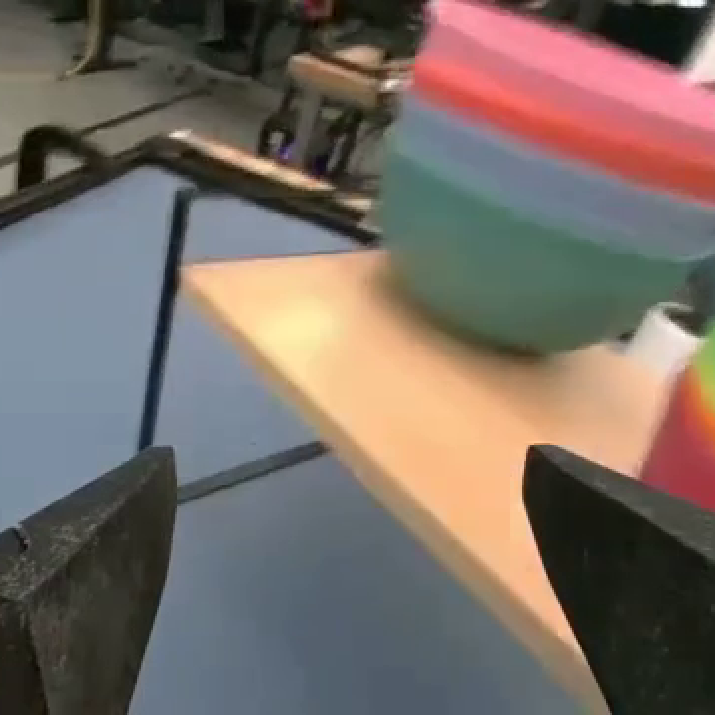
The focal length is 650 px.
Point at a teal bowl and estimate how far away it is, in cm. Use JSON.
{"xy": [541, 288], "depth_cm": 24.9}
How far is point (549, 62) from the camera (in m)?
0.222
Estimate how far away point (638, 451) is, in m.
0.258
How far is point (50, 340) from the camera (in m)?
0.454
